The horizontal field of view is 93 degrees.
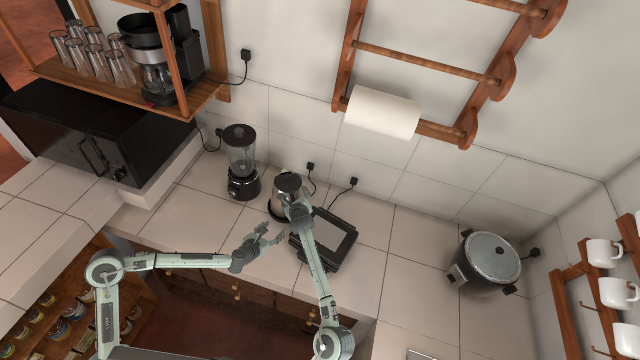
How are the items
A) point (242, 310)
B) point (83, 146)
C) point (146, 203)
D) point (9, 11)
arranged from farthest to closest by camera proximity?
point (9, 11) → point (242, 310) → point (146, 203) → point (83, 146)

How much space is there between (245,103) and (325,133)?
15.10 inches

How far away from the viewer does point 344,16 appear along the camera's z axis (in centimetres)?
98.1

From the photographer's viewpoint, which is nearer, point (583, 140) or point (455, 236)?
point (583, 140)

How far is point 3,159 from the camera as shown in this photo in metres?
2.486

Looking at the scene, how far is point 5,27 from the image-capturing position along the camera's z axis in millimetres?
1003

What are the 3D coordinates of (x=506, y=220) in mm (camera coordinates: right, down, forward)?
(878, 191, 1429)

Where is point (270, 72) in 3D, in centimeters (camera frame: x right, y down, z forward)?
(-19.8, -43.0, 121.5)

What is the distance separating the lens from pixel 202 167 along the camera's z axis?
1.557 metres

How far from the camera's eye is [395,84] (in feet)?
3.611

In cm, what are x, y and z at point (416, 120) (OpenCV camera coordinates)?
(31.4, -19.3, 98.7)

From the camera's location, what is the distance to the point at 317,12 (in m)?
0.996

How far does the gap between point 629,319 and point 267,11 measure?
148.3 centimetres

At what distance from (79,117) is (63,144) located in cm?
15.2

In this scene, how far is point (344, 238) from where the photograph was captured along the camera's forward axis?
4.250 ft

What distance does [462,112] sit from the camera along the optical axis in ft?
3.560

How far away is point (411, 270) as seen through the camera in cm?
134.5

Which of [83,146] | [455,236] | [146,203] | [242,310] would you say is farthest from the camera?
[242,310]

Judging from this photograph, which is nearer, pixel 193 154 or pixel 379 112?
pixel 379 112

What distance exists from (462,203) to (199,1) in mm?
1375

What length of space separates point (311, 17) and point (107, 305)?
103.9cm

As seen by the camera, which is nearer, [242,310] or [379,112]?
[379,112]

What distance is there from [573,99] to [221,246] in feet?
4.541
